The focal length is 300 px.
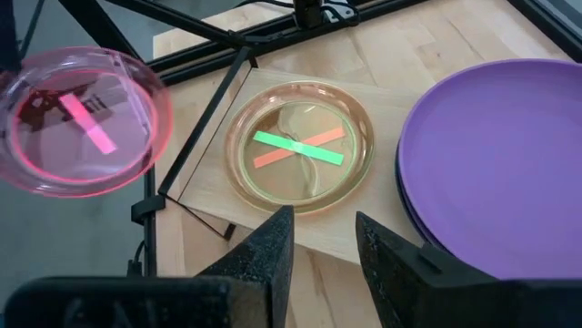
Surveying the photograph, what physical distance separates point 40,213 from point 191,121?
62.40 inches

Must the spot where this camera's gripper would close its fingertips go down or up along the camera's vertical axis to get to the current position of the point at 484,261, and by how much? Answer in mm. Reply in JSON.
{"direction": "down", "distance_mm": 44}

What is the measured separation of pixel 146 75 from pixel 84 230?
1524 millimetres

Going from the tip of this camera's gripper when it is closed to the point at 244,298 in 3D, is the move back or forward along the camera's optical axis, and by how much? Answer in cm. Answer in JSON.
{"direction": "back", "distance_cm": 6.5}

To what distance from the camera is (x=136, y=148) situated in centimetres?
27.9

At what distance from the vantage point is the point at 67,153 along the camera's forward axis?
26.8 centimetres

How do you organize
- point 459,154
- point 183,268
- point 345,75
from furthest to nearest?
point 345,75, point 183,268, point 459,154

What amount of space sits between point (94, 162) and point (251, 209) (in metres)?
0.151

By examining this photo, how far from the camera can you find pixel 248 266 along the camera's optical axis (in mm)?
63

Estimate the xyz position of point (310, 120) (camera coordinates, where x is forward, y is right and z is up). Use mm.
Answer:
(317, 20, 48)

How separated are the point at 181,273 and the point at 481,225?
376mm

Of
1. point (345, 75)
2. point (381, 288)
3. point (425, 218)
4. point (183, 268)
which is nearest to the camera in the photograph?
point (381, 288)

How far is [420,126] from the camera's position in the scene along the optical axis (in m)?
0.260

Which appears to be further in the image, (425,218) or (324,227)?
(324,227)

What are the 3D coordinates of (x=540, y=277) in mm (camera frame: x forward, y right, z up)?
(182, 155, -70)

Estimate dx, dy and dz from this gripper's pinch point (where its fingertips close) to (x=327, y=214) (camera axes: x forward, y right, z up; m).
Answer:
(0.161, 0.022, -0.026)

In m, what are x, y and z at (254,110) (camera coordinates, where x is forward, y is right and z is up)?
(0.332, -0.042, 0.062)

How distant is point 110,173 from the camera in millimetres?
264

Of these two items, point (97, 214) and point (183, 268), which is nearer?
point (183, 268)

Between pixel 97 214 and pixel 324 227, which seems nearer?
pixel 324 227

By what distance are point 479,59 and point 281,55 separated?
35.6 centimetres

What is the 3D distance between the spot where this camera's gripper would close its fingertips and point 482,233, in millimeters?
159

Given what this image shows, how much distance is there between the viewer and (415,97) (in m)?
0.308

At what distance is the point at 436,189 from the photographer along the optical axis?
229 millimetres

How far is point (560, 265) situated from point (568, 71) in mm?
157

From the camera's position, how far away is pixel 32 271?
4.628 ft

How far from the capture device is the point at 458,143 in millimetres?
245
